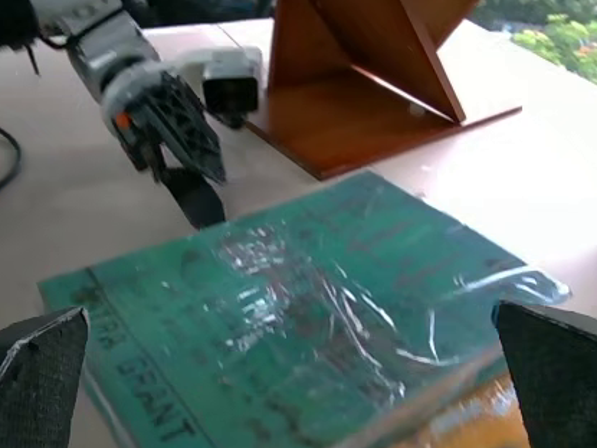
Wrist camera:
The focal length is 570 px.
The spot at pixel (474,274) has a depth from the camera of 302 mm.
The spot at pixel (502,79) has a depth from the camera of 637 mm.
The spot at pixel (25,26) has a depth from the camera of 369 mm.
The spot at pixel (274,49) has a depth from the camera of 560 mm.
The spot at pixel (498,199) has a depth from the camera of 457 mm.
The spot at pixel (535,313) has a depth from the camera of 93 mm.
